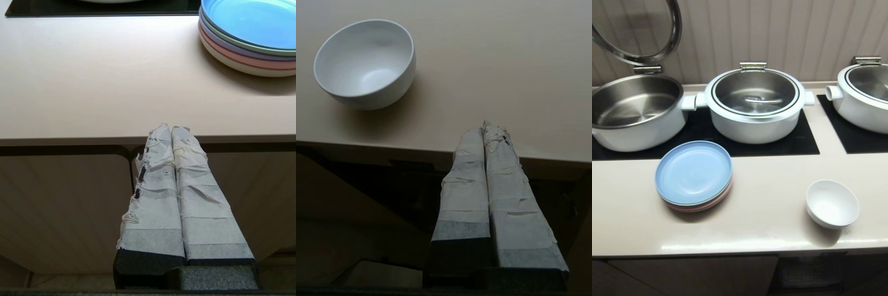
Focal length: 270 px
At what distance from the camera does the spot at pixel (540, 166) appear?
approx. 296 mm
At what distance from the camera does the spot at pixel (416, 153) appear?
approx. 324 mm
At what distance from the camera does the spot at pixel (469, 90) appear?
approx. 335 mm
